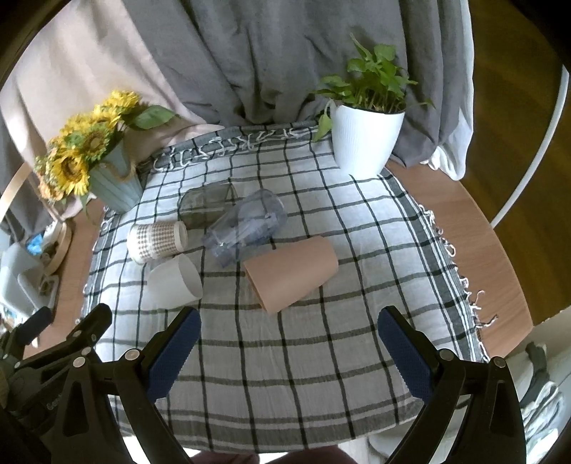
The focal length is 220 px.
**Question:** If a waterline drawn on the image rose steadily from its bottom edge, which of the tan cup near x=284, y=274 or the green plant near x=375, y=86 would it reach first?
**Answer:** the tan cup

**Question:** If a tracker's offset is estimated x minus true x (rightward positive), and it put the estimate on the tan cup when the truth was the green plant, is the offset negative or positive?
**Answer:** negative

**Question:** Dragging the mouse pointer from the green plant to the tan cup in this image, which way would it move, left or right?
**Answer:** left

